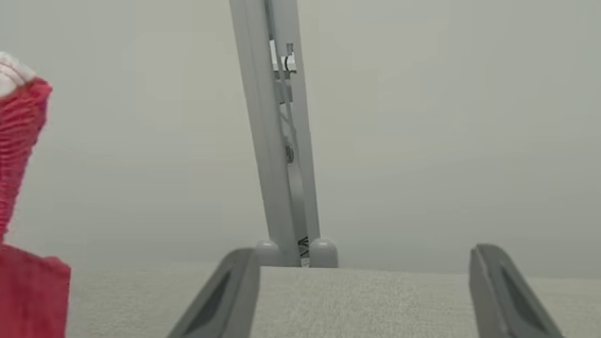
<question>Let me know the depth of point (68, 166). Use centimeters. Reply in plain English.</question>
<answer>I'd estimate 78.5 centimetres.</answer>
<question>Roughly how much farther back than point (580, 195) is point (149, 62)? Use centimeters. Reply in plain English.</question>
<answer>Roughly 9.1 centimetres.</answer>
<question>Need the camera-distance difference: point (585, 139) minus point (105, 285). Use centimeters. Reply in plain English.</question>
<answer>Point (585, 139) is farther by 13.9 centimetres.</answer>
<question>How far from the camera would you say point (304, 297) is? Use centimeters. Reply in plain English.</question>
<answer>Somewhere near 38.7 centimetres.</answer>
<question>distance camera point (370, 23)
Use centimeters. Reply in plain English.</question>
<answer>That's 60.5 centimetres.</answer>
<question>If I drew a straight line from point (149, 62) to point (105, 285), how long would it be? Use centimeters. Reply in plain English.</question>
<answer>Around 34.1 centimetres, point to point.</answer>
